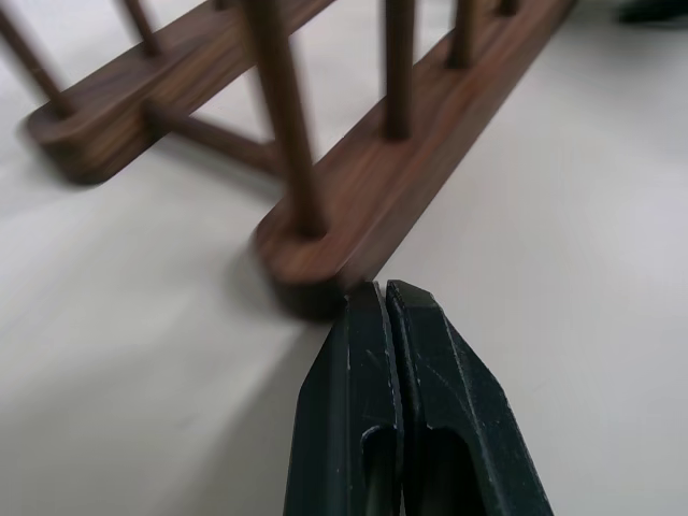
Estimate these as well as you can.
Operator: Is the distance from the camera to the surface at (248, 142) smaller than the distance from the camera to the wooden dish rack at (355, 205)? Format: JSON
Robot: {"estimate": false}
Operator: Can you tell if the surface at (469, 303) is more than 7.1 cm away from the camera? Format: JSON
Robot: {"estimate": true}
Operator: So how far is the surface at (469, 303) from the wooden dish rack at (355, 205), in centimetres? Format: JSON
Robot: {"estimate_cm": 3.6}
Operator: how far away is the surface at (539, 391) from the camera in this shot
Answer in centimetres. Format: JSON
Robot: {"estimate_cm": 8.7}
Operator: What's the depth to the surface at (184, 433), in centimetres? Format: JSON
Robot: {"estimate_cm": 8.9}
